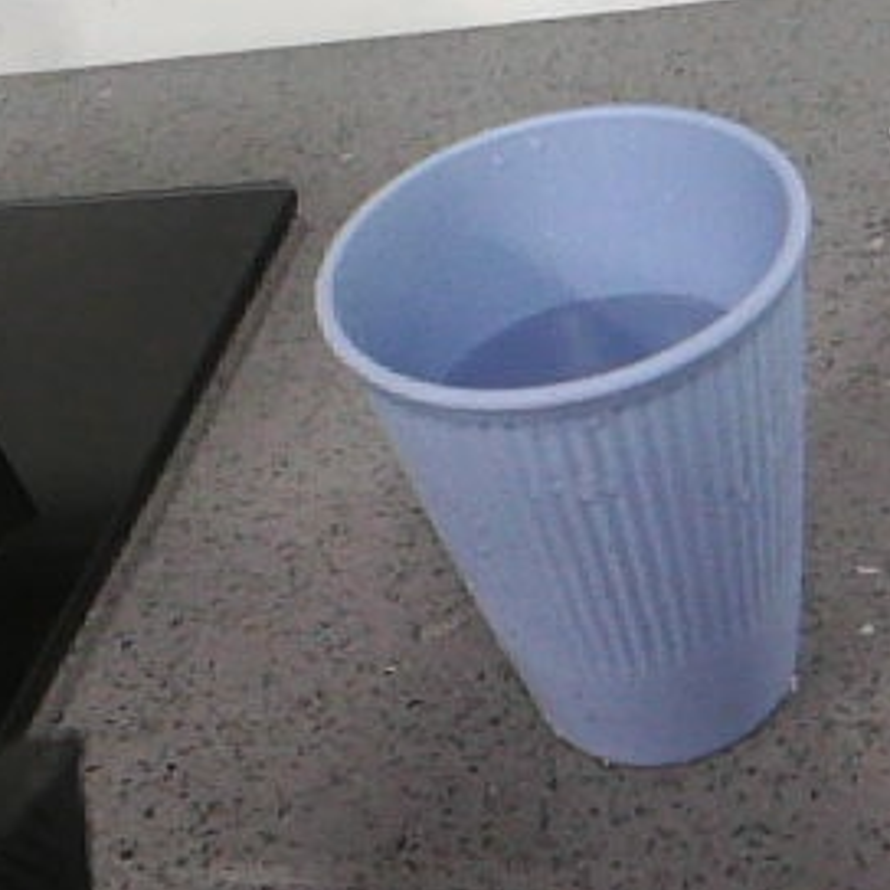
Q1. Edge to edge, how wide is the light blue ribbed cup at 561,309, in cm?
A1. 7 centimetres

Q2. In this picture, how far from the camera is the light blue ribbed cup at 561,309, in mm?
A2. 311 millimetres

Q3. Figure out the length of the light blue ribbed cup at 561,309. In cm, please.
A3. 12 centimetres

